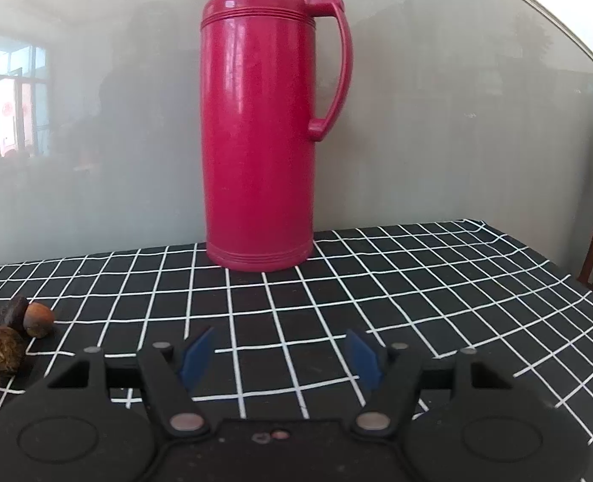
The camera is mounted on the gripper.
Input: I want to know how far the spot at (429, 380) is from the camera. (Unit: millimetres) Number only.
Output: 80
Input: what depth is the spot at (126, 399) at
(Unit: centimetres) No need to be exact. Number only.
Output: 15
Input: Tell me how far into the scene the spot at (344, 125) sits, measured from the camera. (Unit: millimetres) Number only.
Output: 428
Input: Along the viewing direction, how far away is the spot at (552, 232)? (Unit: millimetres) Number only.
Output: 658
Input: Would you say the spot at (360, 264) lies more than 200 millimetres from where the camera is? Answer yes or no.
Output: yes
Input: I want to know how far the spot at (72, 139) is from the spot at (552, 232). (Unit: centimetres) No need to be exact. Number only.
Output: 106
